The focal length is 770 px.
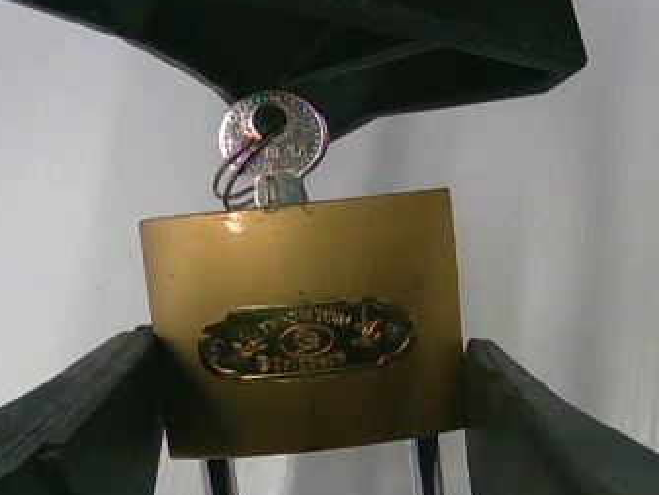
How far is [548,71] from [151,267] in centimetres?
7.5

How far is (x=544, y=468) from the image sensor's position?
84mm

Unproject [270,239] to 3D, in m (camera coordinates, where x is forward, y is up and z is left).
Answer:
(0.135, 0.001, 0.010)

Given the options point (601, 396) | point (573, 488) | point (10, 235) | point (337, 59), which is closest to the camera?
point (573, 488)

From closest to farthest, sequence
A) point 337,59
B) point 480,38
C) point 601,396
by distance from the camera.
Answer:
point 480,38, point 337,59, point 601,396

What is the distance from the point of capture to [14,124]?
278 mm

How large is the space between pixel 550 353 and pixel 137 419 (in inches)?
5.61

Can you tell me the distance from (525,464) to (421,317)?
0.046 metres

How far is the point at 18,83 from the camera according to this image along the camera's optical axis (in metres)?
0.282

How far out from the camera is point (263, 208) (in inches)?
5.40

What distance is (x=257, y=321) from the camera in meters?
0.134

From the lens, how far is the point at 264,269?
13.4 centimetres

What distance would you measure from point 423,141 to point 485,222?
34 millimetres

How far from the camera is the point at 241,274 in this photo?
0.134 metres

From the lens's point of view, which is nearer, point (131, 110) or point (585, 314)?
point (585, 314)

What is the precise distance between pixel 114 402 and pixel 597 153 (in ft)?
0.594

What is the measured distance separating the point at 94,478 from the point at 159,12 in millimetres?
65

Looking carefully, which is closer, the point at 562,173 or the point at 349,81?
the point at 349,81

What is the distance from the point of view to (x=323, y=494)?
0.227 m

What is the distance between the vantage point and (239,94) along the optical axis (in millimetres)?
139

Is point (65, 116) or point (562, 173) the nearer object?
point (562, 173)

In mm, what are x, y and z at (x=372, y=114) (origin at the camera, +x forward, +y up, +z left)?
(152, 26, -9)

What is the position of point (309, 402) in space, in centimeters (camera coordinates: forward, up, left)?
(13.4, -2.7, 0.3)
